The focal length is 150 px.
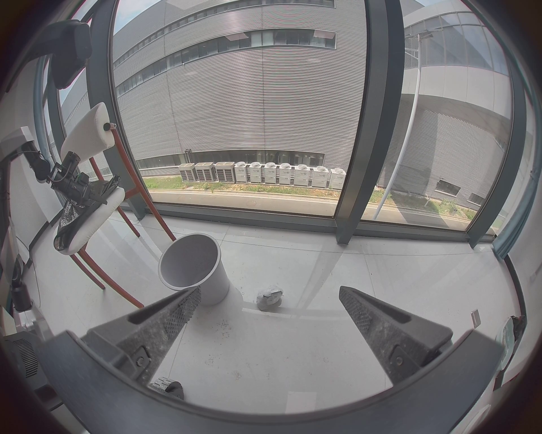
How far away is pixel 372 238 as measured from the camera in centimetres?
78.2

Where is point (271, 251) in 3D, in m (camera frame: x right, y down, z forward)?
(0.003, 0.173, 0.747)

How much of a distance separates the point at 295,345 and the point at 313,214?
671 millimetres

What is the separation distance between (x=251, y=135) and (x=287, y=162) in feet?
0.711

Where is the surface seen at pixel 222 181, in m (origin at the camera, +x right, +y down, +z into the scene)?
(-0.282, -0.215, 0.830)

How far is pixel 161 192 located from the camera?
0.940 meters

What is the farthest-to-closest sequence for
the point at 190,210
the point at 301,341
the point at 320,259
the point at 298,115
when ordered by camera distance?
the point at 190,210
the point at 320,259
the point at 298,115
the point at 301,341

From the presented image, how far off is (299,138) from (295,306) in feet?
2.390

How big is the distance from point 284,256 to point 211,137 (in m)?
0.719

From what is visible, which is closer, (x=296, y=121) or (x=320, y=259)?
(x=296, y=121)

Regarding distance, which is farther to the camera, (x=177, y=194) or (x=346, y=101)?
(x=177, y=194)

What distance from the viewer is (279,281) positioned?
2.068 feet

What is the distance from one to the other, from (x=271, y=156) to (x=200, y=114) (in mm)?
425

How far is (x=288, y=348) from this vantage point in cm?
41.0

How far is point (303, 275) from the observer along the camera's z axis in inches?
25.64

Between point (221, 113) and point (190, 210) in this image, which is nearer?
point (221, 113)

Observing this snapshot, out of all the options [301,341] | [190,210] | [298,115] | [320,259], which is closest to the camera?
[301,341]

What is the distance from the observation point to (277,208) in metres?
0.860

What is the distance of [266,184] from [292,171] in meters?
0.158

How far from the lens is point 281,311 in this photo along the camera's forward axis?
20.76 inches

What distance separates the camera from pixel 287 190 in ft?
2.580

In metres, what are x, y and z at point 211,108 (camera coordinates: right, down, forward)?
(-0.290, -0.530, 0.585)

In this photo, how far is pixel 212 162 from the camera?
75.0 centimetres
